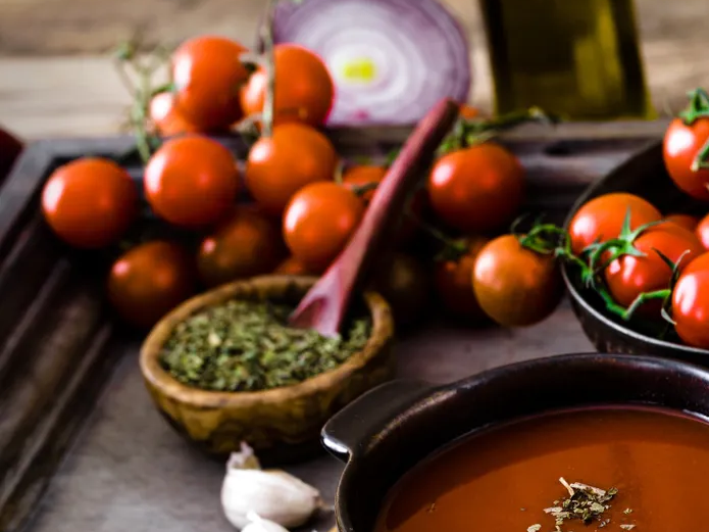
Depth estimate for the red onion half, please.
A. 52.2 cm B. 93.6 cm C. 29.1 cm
B.
